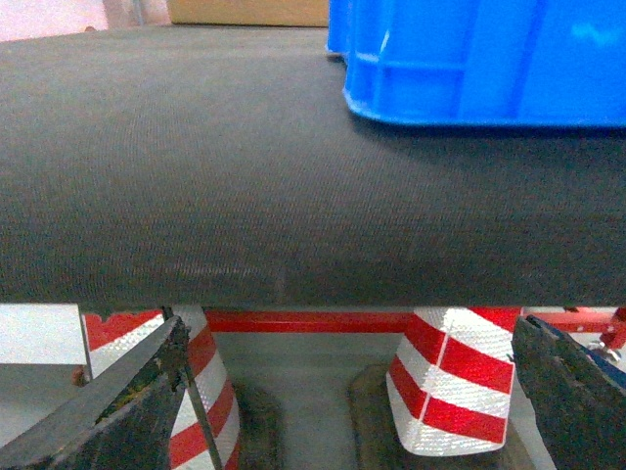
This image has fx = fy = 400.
How far does the surface at x=580, y=295 sit from the surface at x=376, y=91?
Answer: 0.125 m
From where this photo was taken, how far away is the surface at x=379, y=204?
Answer: 0.160 m
Report the depth value at the surface at x=580, y=295.
Answer: 0.167 m
Please determine how far apart the surface at x=441, y=390 and the surface at x=133, y=434 are.
Answer: 0.689 m
